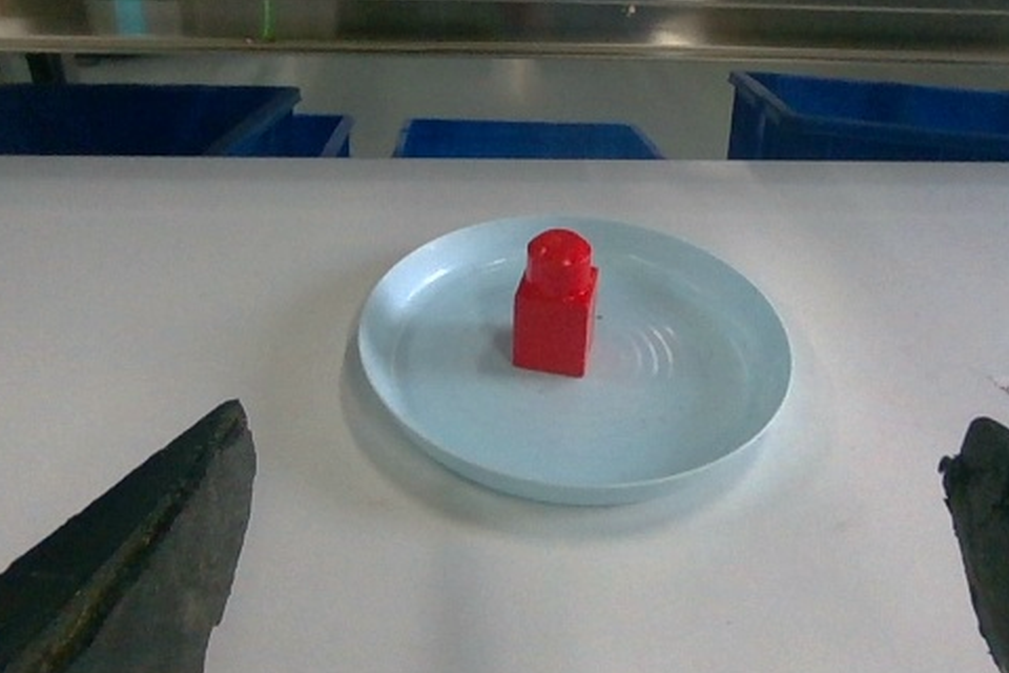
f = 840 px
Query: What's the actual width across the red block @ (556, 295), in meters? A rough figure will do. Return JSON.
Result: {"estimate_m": 0.03}
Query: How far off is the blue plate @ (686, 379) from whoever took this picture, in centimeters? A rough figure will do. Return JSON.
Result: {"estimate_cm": 36}
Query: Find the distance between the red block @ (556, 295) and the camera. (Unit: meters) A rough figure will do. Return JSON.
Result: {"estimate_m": 0.34}
